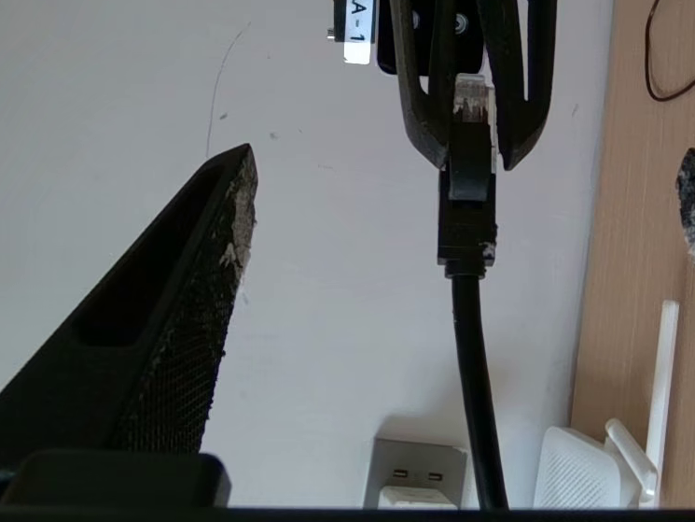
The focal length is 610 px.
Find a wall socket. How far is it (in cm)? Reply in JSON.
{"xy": [409, 464], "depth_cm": 53.3}
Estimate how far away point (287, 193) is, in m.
0.555
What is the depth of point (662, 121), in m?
0.536
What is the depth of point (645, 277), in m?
0.516
